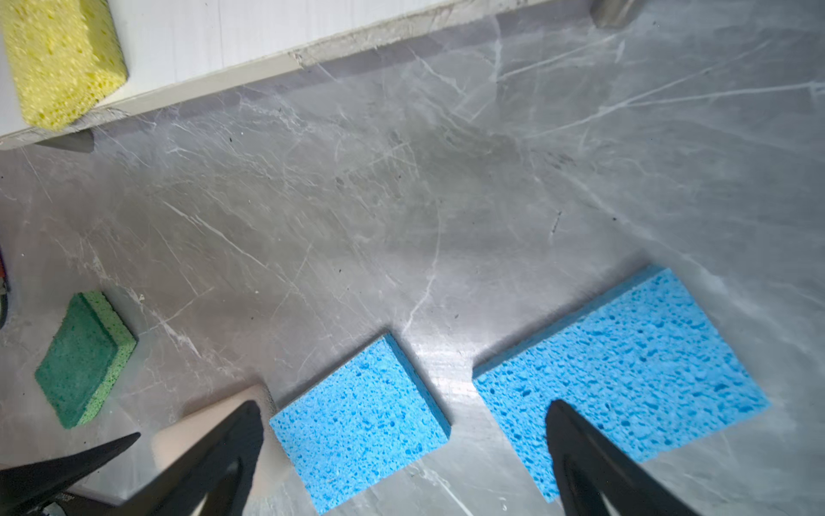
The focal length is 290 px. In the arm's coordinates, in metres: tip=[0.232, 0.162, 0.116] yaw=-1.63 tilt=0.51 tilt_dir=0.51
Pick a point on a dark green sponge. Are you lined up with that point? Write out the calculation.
Dark green sponge: at (85, 362)
Going straight down, the gripper lands at: (451, 325)
Offset right in the image ≈ -0.346 m
Offset up in the image ≈ -0.057 m
Image right, in the arm's axes = (cos(yaw), sin(yaw)) = (cos(-1.63), sin(-1.63)) = (-0.059, -0.998)
Image up, in the arm's axes = (-sin(yaw), cos(yaw)) = (0.998, -0.059)
Move = offset right × image right + offset up × image up = -0.346 × (-0.059, -0.998) + (-0.057) × (0.998, -0.059) = (-0.036, 0.349) m
New position = tip + move = (0.232, 0.162) + (-0.036, 0.349) = (0.196, 0.511) m
Length of the move = √((-0.036)² + 0.349²) = 0.351 m
Lined up (within 0.02 m)? 0.351 ≥ 0.02, so no
